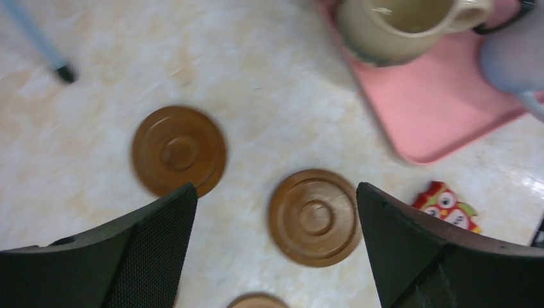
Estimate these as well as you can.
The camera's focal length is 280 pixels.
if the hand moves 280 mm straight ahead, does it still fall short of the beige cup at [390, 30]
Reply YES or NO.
NO

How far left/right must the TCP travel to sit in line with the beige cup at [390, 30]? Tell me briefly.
I'd say 94 mm right.

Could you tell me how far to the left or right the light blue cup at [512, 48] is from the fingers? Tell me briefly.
232 mm right, approximately.

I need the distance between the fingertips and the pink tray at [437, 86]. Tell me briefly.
The pink tray is 270 mm away.

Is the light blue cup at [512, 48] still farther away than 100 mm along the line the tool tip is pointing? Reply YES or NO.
YES

